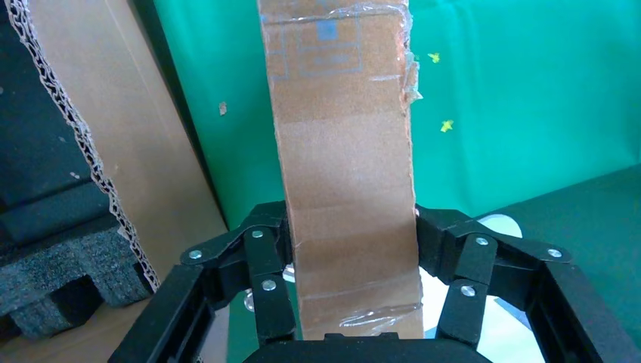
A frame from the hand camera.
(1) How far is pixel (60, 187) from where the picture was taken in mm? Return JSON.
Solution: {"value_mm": 341}
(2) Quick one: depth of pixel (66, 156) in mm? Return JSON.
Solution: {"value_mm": 337}
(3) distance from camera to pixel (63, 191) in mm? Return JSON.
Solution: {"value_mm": 338}
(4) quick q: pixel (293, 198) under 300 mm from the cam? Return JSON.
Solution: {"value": true}
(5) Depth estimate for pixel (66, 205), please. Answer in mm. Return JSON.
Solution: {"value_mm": 335}
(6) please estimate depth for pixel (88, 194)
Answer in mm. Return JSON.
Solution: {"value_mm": 340}
